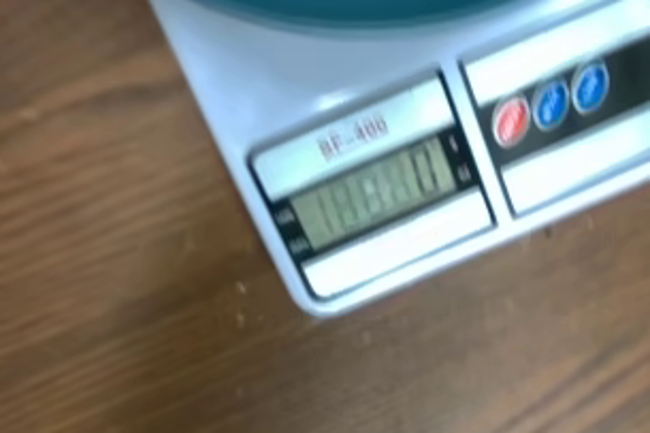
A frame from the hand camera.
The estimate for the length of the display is 5.2cm.
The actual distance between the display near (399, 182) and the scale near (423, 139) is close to 1.6cm.
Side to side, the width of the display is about 1.9cm.
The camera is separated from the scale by 22.4cm.
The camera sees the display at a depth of 22.7cm.
